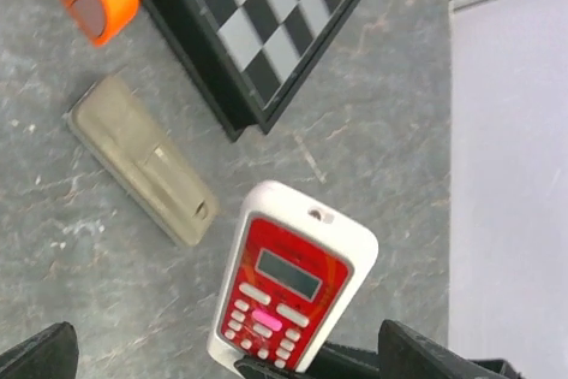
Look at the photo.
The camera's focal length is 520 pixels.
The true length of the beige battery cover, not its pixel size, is 13 cm.
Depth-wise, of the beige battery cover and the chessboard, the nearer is the beige battery cover.
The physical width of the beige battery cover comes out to 5 cm.
